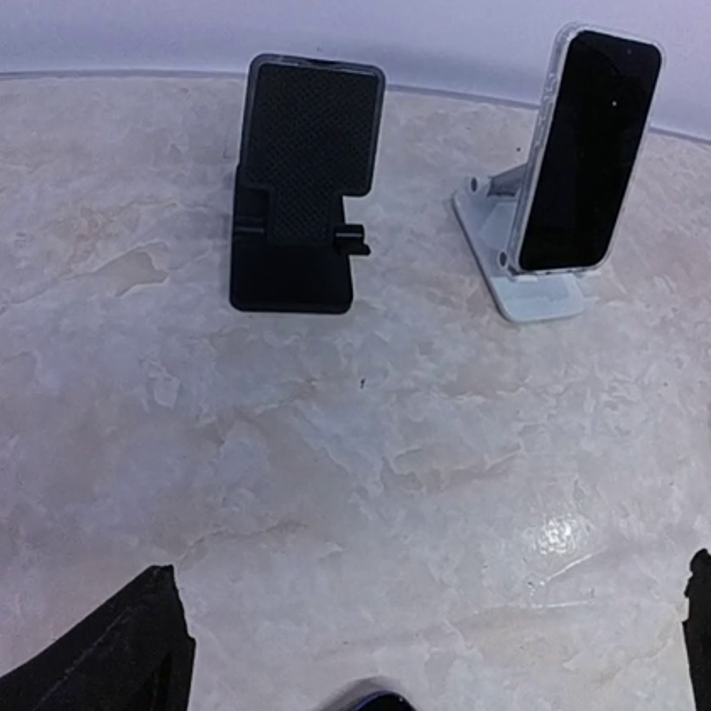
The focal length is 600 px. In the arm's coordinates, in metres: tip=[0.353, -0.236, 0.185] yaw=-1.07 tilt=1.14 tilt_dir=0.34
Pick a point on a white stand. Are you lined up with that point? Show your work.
White stand: pixel (521, 284)
Where the gripper would land, going straight down: (308, 658)
Error right in the picture ~ 0.118 m
Error up in the picture ~ 0.227 m
Picture right, in the arm's axes = (cos(yaw), sin(yaw)) = (cos(-1.07), sin(-1.07)) = (0.480, -0.877)
Picture up, in the arm's axes = (-sin(yaw), cos(yaw)) = (0.877, 0.480)
Move = error right * picture right + error up * picture up = 0.118 * (0.480, -0.877) + 0.227 * (0.877, 0.480) = (0.256, 0.005) m
Target = tip + move = (0.353, -0.236) + (0.256, 0.005) = (0.609, -0.231) m
Length of the move = sqrt(0.256**2 + 0.005**2) = 0.256 m
Lined up (within 0.02 m)? 0.256 >= 0.02, so no
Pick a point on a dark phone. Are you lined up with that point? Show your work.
Dark phone: pixel (588, 154)
Where the gripper would land, going straight down: (308, 658)
Error right in the picture ~ 0.118 m
Error up in the picture ~ 0.245 m
Picture right, in the arm's axes = (cos(yaw), sin(yaw)) = (cos(-1.07), sin(-1.07)) = (0.480, -0.877)
Picture up, in the arm's axes = (-sin(yaw), cos(yaw)) = (0.877, 0.480)
Move = error right * picture right + error up * picture up = 0.118 * (0.480, -0.877) + 0.245 * (0.877, 0.480) = (0.272, 0.014) m
Target = tip + move = (0.353, -0.236) + (0.272, 0.014) = (0.625, -0.222) m
Length of the move = sqrt(0.272**2 + 0.014**2) = 0.272 m
Lined up (within 0.02 m)? 0.272 >= 0.02, so no
